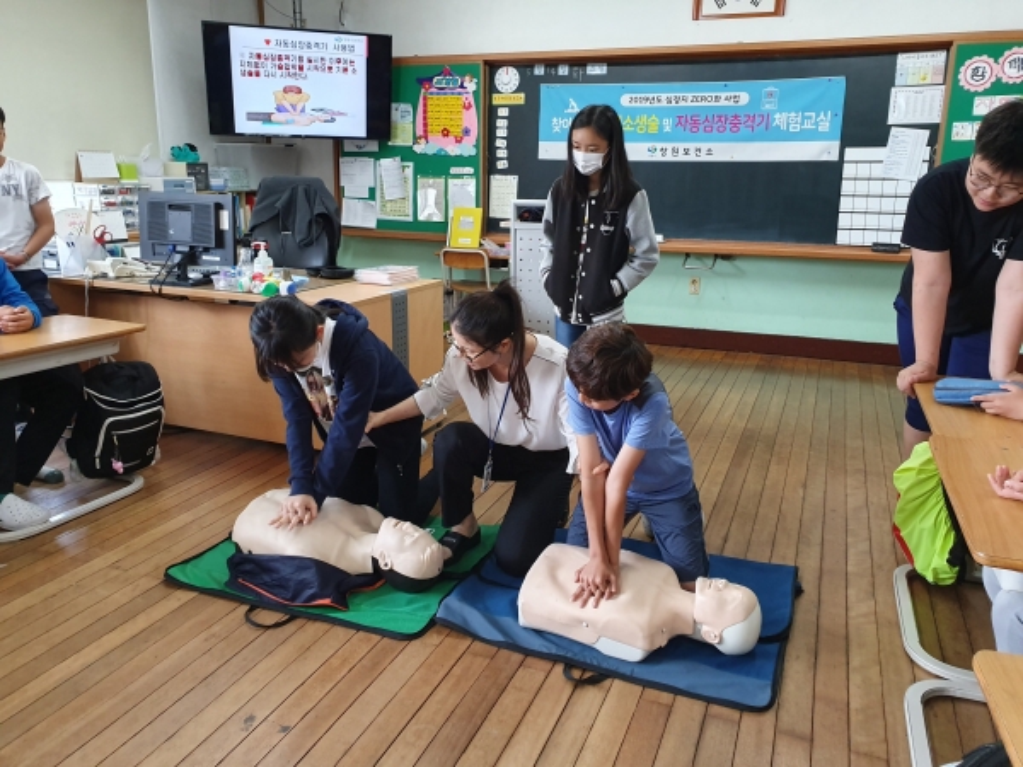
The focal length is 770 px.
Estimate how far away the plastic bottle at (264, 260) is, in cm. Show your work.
Edges: (262, 241), (263, 275)
Physical size ≈ 13.9 cm
Size in the image = √((263 - 262)² + (275 - 241)²) = 34 px
Distance from the camera = focal length × physical size / size in the image = 770 × 13.9 / 34 = 314.8 cm
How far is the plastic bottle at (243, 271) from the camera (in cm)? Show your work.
Edges: (244, 246), (244, 292)
Physical size ≈ 18.0 cm
Size in the image = 292 - 246 = 46 px
Distance from the camera = focal length × physical size / size in the image = 770 × 18.0 / 46 = 301.3 cm
